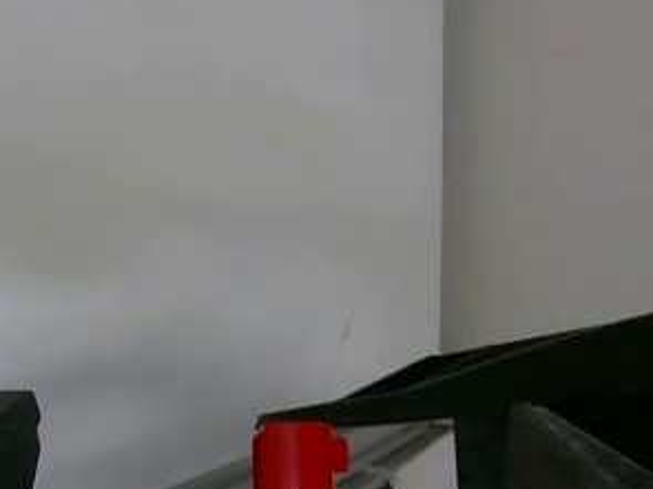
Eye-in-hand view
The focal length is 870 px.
Input: How far is it from the spot at (596, 155) over to the spot at (9, 233)?
(a) 3.371 meters
(b) 1.122 meters
(c) 1.945 meters
(d) 0.647 meters
Output: d
Input: depth from camera for the spot at (138, 233)
(a) 0.212 meters
(b) 0.453 meters
(c) 0.310 meters
Output: b
Input: The spot at (102, 111) or the spot at (596, 155), farther from camera?
(a) the spot at (596, 155)
(b) the spot at (102, 111)
Output: a
Input: From the camera, how far is the spot at (313, 25)?
(a) 0.634 meters
(b) 0.317 meters
Output: a
Input: How much larger is the depth of the spot at (490, 277) than that of the spot at (315, 456)?
(a) 0.370 meters
(b) 0.710 meters
(c) 0.193 meters
(d) 0.101 meters
Output: b
